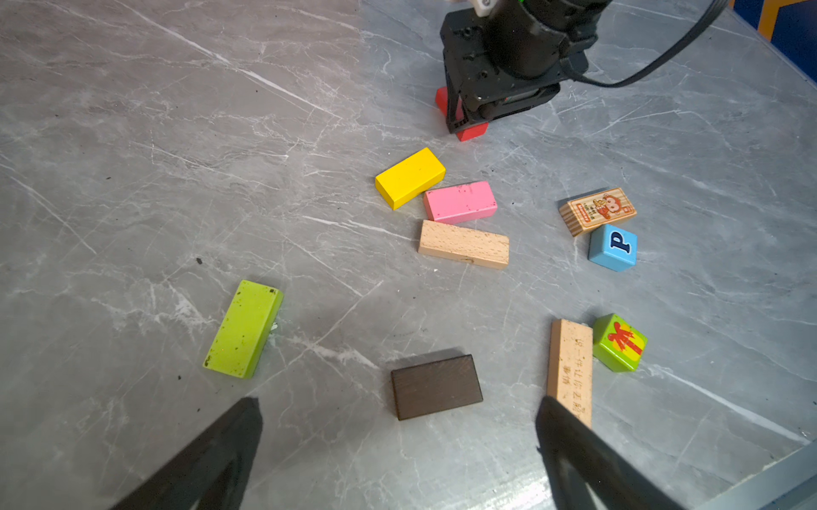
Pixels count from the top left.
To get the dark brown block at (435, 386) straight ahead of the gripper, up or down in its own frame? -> down
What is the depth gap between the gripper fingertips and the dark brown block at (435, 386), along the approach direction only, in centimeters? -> around 7.6 centimeters
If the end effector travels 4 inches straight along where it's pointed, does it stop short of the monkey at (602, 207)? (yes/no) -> yes
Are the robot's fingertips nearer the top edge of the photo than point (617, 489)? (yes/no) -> yes
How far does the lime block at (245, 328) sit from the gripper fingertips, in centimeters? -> around 15.5 centimeters
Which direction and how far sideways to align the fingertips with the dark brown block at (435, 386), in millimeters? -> 27 millimeters right
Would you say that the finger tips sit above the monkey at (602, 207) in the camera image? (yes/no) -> no
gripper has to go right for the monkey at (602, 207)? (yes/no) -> yes
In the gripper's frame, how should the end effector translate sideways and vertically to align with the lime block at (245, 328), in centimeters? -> 10.7 centimeters left, 5.1 centimeters down
